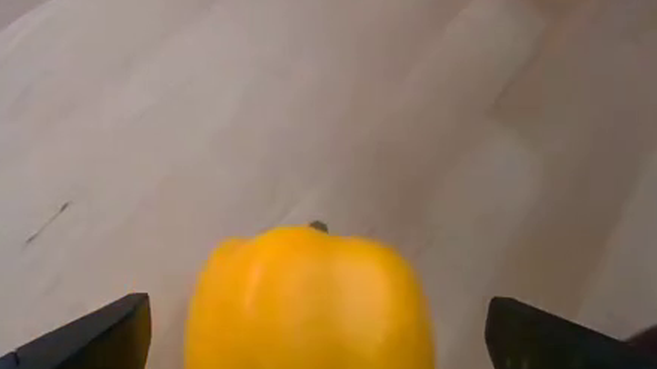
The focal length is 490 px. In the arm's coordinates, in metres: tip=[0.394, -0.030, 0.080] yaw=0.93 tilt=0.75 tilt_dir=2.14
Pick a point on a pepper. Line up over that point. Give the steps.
Pepper: at (309, 357)
Where the gripper would land: (271, 333)
Gap right in the picture ≈ 0.011 m
Gap up in the picture ≈ -0.006 m
Picture right, in the arm's axes = (cos(yaw), sin(yaw)) = (cos(0.93), sin(0.93)) = (0.598, 0.802)
Picture up, in the arm's axes = (-sin(yaw), cos(yaw)) = (-0.802, 0.598)
Move = gap right * picture right + gap up * picture up = 0.011 * (0.598, 0.802) + (-0.006) * (-0.802, 0.598) = (0.011, 0.005) m
New position = tip + move = (0.394, -0.030) + (0.011, 0.005) = (0.405, -0.025) m
Distance to move = sqrt(0.011^2 + 0.005^2) = 0.012 m
Lined up to begin with (within 0.02 m)? 0.012 < 0.02, so yes
